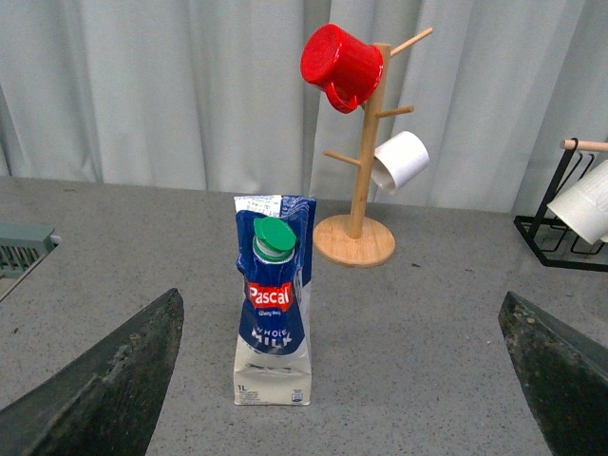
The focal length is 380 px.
### Where is the cup at pixel <343, 66> vertically relative to where my hand is pointing, in the wrist camera image, in inches?
Up 0.8 in

### Which way, and how far, should the hand shift sideways to be centered on the cup at pixel <343, 66>, in inches?
Right 1.3 in

